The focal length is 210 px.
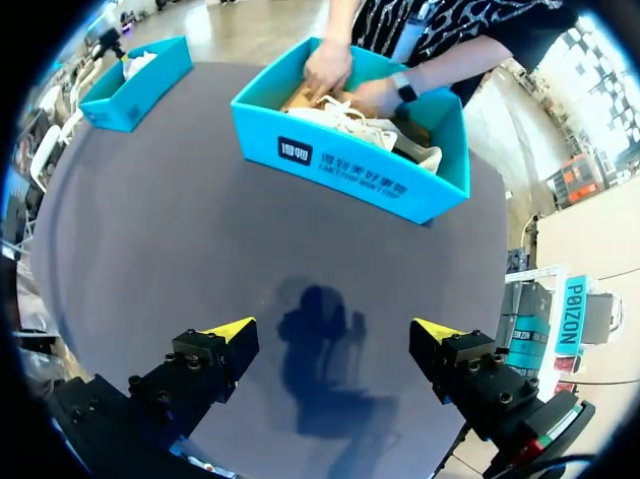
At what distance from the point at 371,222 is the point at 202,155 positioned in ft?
1.18

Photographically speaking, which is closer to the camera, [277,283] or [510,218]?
[277,283]

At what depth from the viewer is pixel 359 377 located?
1.007 feet

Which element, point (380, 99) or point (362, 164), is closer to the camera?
point (362, 164)

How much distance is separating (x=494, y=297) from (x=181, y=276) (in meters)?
0.67

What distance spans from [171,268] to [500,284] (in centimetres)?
72.4

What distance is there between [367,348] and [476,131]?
8.557 ft

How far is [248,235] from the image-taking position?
1.118ft

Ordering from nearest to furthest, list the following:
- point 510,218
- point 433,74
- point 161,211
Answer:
point 433,74 → point 161,211 → point 510,218

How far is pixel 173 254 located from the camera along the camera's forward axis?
31.4 cm

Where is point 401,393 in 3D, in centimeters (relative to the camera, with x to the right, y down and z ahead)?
(14.9, 29.1, 30.5)

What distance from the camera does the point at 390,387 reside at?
0.31m

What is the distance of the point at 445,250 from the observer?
0.39 m

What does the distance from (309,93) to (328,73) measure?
0.361 ft

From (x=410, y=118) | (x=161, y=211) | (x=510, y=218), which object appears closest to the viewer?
(x=161, y=211)

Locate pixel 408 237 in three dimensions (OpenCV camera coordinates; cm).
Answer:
(16.7, -0.3, 37.8)

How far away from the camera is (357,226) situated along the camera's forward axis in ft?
1.21

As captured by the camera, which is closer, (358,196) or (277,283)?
(277,283)

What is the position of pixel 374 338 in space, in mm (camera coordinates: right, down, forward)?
(90, 168, 327)

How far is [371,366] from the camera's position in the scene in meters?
0.31

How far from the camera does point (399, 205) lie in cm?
35.0

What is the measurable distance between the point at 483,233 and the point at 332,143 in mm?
424

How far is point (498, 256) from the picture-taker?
40.7cm
